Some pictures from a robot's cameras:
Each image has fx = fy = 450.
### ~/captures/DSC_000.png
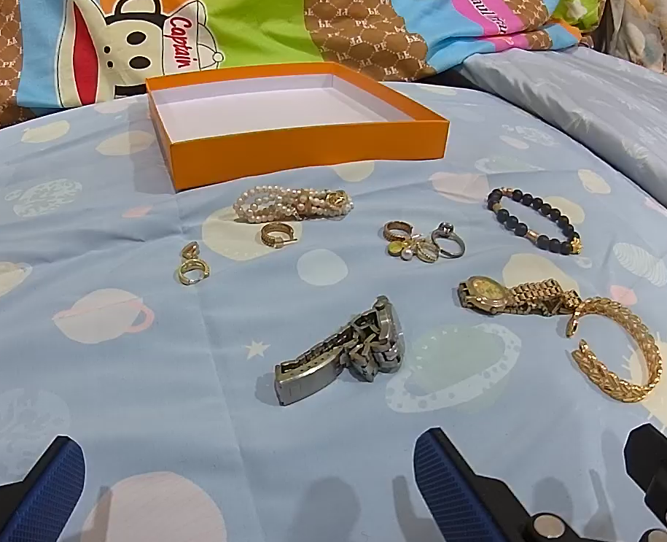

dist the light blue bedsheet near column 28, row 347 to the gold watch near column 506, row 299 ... 22.1 cm
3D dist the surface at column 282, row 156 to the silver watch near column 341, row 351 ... 15.5 cm
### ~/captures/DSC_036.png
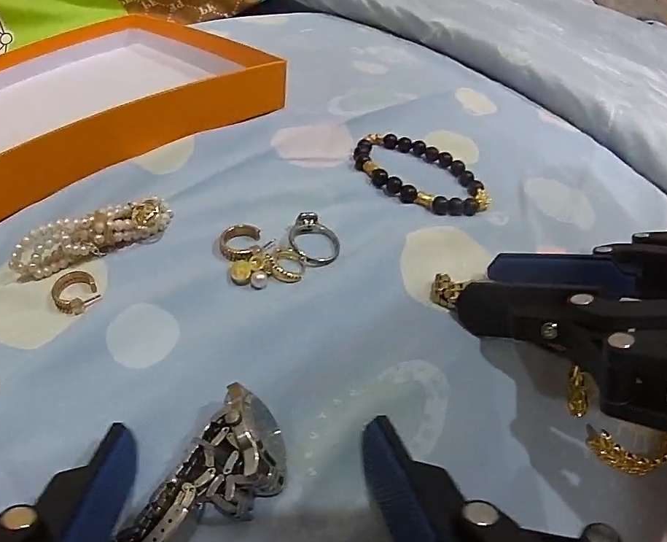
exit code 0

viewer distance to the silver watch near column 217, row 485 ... 10.0 cm
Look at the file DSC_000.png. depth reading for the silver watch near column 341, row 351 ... 16.8 cm
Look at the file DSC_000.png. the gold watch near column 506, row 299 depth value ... 20.6 cm
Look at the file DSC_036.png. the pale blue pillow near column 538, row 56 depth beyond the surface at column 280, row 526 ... 24.9 cm
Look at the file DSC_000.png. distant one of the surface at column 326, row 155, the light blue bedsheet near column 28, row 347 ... the surface at column 326, row 155
